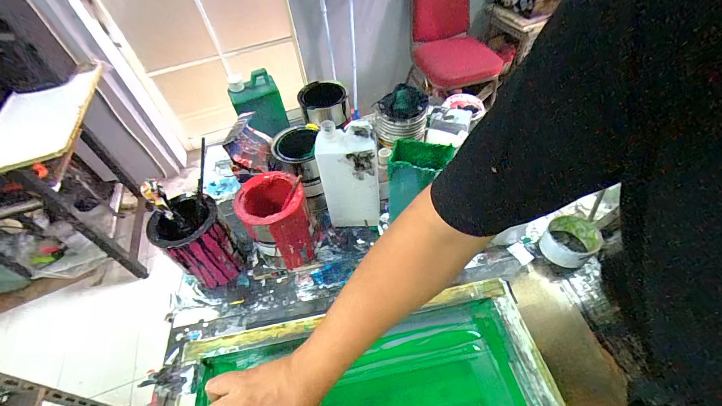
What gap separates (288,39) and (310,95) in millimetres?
1393

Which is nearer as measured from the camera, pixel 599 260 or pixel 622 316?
pixel 622 316

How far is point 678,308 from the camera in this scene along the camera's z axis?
461mm

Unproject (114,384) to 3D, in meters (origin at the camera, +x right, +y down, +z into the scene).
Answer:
(-1.164, 0.856, 1.513)

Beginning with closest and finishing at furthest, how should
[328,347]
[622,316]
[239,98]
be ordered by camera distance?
1. [328,347]
2. [622,316]
3. [239,98]

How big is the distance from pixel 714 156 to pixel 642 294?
0.723 feet

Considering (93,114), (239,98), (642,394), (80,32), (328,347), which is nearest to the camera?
(328,347)

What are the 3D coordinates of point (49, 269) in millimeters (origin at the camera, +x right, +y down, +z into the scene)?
(-1343, 286, 1382)

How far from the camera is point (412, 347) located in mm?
495

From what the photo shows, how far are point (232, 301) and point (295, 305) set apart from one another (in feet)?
0.379

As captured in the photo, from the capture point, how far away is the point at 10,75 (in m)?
1.274

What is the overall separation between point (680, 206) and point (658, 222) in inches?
1.36

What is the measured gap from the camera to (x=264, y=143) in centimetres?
59.9

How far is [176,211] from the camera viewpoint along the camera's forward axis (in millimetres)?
532

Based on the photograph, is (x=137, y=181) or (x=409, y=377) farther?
(x=137, y=181)

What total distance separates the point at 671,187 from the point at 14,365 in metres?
2.326

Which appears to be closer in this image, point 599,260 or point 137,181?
point 599,260

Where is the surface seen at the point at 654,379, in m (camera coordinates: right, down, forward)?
(0.400, 0.241, 0.437)

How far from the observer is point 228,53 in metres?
1.879

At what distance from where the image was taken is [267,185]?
0.534m

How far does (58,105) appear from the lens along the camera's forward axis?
4.257 feet

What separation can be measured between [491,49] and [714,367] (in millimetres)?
1900

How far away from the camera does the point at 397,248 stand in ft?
1.074
